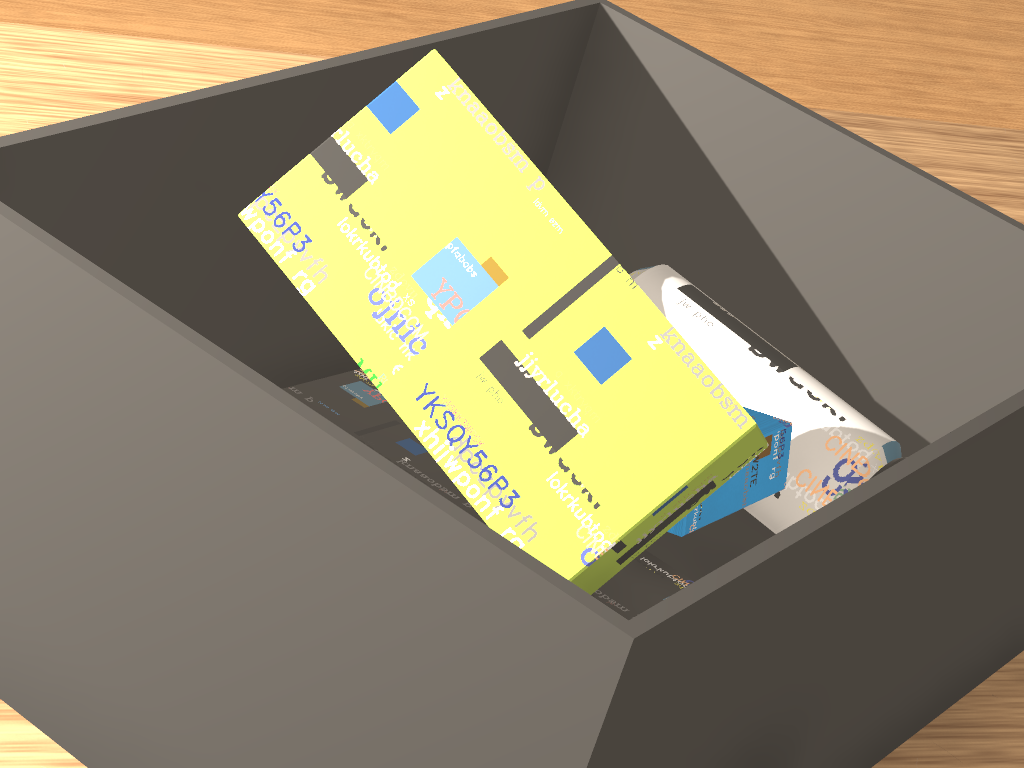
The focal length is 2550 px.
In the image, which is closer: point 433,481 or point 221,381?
point 221,381

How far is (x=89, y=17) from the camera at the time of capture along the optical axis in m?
3.119

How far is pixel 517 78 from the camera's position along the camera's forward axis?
1.113 m

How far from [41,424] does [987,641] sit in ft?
1.351

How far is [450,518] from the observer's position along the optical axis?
0.738 m

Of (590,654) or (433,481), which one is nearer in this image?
(590,654)

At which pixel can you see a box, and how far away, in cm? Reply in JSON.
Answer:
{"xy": [502, 329], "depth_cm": 88.3}

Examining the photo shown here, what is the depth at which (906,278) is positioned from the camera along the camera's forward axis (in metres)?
1.081

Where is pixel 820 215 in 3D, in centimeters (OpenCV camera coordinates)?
(13.3, -7.3, 109.8)

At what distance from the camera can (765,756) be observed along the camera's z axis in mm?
868

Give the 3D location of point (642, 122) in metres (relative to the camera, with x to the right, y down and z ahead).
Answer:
(0.058, -0.117, 1.140)

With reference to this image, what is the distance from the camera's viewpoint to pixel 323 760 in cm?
79.4

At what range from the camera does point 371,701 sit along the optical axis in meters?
0.776

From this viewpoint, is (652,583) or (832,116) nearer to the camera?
(652,583)

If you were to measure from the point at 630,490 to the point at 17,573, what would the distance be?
0.209 meters

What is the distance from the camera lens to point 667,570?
95.5 cm

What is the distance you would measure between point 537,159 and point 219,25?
6.911 feet

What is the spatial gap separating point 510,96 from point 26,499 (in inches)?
13.93
